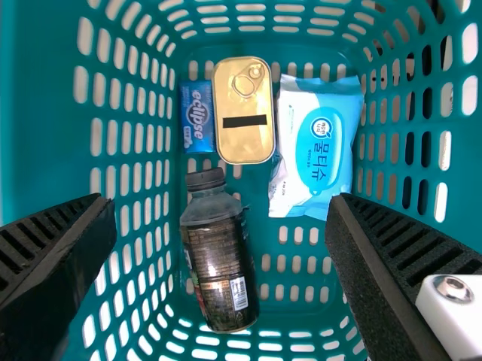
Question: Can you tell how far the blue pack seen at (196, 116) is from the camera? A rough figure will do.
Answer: About 312 mm.

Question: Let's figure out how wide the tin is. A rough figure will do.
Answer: About 57 mm.

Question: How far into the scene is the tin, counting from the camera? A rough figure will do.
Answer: About 284 mm.

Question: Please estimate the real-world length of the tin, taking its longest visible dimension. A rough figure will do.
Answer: About 101 mm.

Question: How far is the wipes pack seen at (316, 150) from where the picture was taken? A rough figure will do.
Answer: About 280 mm.

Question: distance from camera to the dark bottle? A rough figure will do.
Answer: About 282 mm.

